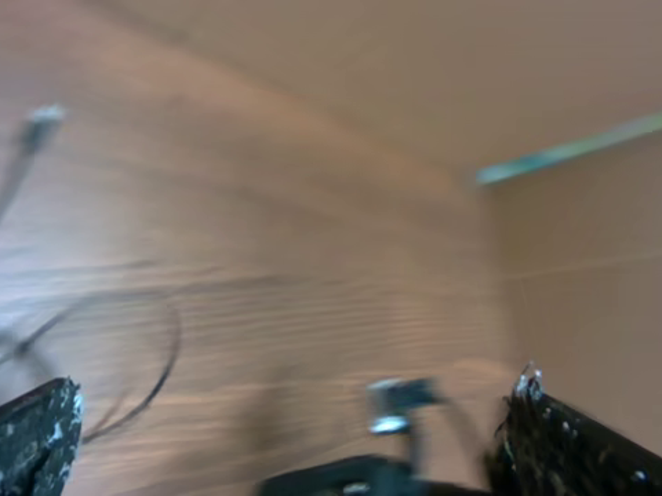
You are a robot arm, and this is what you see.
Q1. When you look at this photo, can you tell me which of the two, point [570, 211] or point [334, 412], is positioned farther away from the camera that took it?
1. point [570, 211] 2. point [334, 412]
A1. 1. point [570, 211]

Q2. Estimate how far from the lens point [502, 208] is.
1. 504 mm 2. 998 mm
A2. 2. 998 mm

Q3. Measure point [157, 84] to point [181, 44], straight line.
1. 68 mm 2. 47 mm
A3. 1. 68 mm

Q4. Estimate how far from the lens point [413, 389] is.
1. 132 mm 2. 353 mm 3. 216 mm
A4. 2. 353 mm

